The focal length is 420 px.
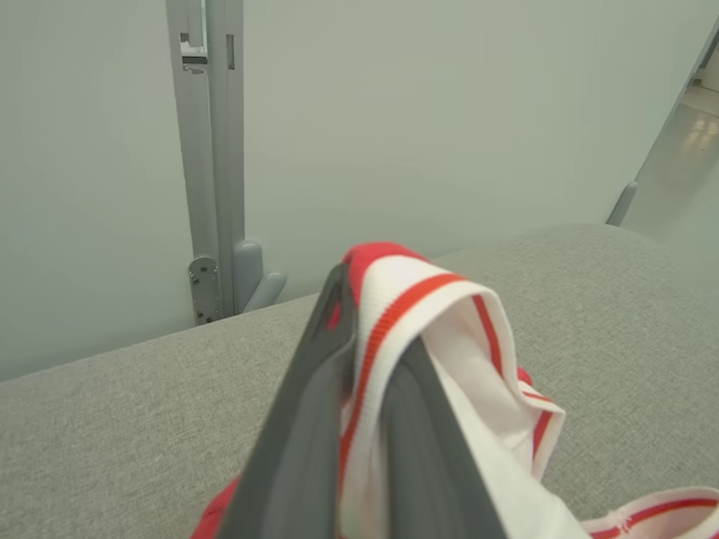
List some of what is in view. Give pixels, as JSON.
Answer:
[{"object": "grey metal post", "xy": [220, 131]}]

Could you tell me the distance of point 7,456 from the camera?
17.6 centimetres

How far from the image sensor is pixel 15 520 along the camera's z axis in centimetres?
15.4

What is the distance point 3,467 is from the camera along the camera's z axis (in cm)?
17.2

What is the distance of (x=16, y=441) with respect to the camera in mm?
182
